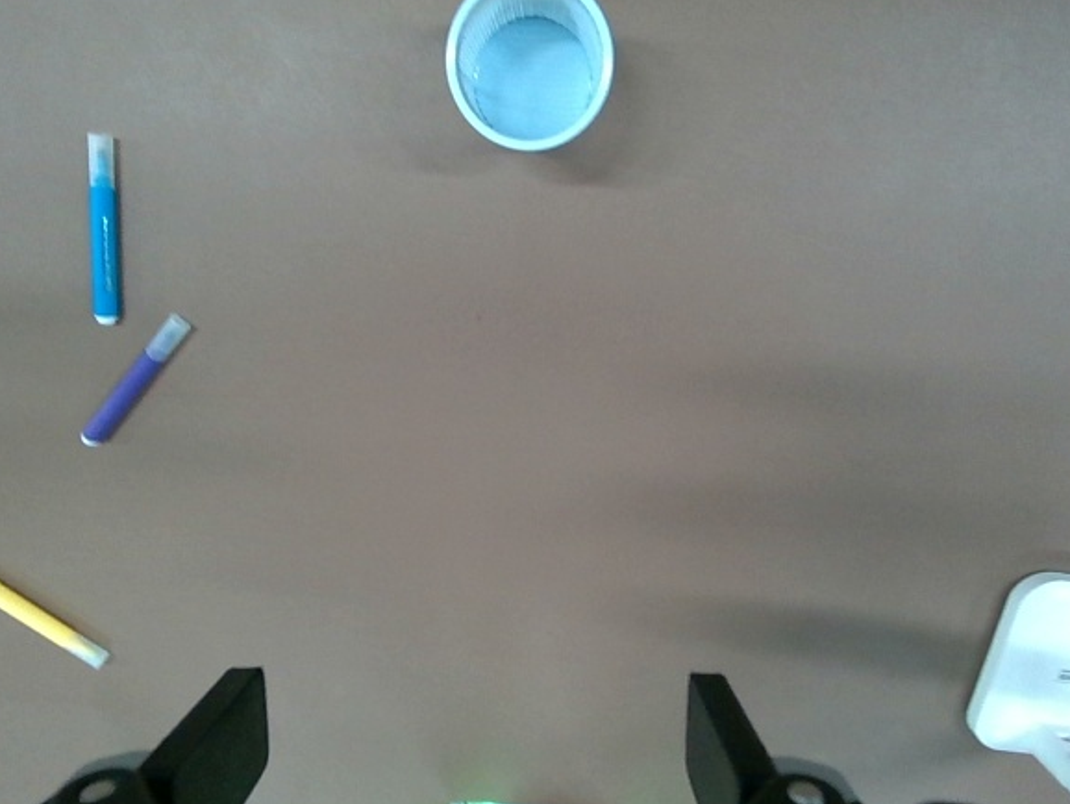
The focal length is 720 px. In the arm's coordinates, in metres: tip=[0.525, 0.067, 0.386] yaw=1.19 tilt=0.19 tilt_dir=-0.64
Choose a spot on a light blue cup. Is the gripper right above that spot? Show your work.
Light blue cup: at (530, 45)
Spot straight below the gripper: (538, 353)
Offset right in the image ≈ -0.003 m
Offset up in the image ≈ 0.207 m
Image right, in the arm's axes = (cos(yaw), sin(yaw)) = (cos(1.19), sin(1.19)) = (0.372, 0.928)
Image up, in the arm's axes = (-sin(yaw), cos(yaw)) = (-0.928, 0.372)
Move = offset right × image right + offset up × image up = -0.003 × (0.372, 0.928) + 0.207 × (-0.928, 0.372) = (-0.193, 0.074) m
Goal = tip + move = (0.525, 0.067) + (-0.193, 0.074) = (0.332, 0.141) m
Distance to move = √((-0.193)² + 0.074²) = 0.207 m
Lined up (within 0.02 m)? 0.207 ≥ 0.02, so no
